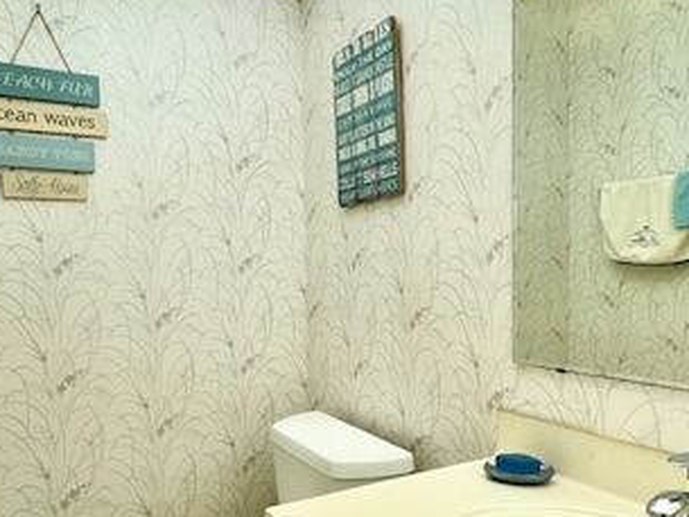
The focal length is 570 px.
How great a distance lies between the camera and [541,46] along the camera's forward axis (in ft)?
3.66

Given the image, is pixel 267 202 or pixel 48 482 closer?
pixel 48 482

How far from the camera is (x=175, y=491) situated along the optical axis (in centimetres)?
157

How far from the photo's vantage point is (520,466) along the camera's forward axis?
975 mm

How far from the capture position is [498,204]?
1183 mm

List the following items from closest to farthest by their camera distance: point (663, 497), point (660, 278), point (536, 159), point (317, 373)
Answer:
point (663, 497) < point (660, 278) < point (536, 159) < point (317, 373)

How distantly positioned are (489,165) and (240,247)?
2.65 feet

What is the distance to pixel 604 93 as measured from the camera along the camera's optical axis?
1032 mm

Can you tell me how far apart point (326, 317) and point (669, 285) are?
3.23 feet

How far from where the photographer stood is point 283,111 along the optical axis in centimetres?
179

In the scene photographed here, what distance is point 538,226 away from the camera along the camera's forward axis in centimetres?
111

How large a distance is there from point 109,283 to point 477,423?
101 centimetres

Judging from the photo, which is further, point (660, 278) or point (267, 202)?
point (267, 202)

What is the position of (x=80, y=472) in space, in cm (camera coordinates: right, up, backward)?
(-71, -58, -144)

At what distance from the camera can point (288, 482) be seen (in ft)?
4.81

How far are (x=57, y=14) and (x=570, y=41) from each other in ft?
4.04

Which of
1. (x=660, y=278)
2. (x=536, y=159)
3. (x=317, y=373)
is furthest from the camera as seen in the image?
(x=317, y=373)

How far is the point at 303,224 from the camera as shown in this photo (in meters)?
1.82

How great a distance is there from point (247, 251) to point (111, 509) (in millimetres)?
818

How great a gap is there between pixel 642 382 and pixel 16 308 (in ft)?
4.55

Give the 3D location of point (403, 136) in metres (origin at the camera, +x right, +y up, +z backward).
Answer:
(0.14, 0.29, -1.42)

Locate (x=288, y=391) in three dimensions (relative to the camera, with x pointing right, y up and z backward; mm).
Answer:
(-184, -433, -1765)

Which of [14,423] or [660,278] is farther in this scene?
[14,423]
